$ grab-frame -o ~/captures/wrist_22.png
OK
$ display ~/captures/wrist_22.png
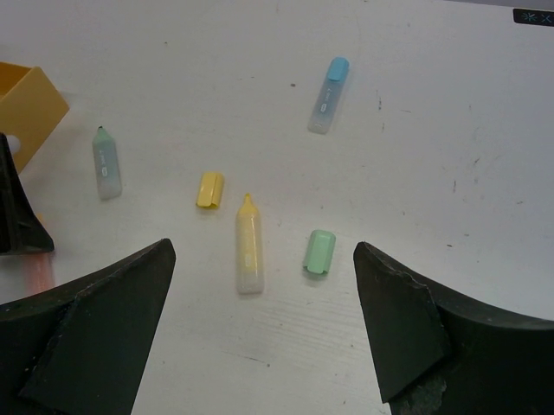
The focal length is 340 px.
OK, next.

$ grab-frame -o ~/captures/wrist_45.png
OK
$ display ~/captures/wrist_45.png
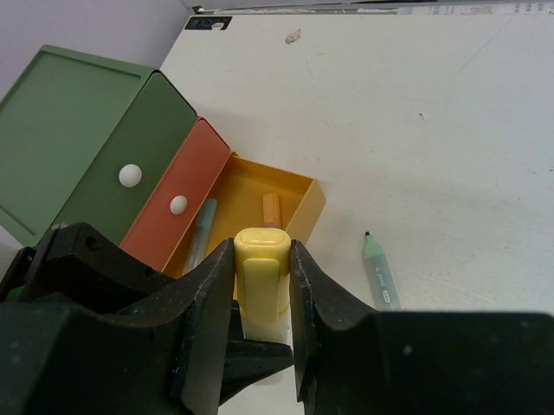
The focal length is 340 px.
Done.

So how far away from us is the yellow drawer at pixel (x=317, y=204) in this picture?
about 40.7 cm
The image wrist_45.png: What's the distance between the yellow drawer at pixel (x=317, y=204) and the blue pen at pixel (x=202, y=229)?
about 16.3 cm
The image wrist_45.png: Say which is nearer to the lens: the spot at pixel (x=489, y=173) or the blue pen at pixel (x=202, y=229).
the spot at pixel (x=489, y=173)
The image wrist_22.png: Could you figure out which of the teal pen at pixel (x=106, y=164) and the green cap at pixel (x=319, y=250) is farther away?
the teal pen
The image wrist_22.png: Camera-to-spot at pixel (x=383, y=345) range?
about 11.0 cm
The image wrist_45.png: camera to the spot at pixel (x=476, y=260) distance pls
about 34.7 cm
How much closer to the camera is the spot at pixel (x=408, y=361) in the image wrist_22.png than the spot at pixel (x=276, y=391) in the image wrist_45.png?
28.1 cm
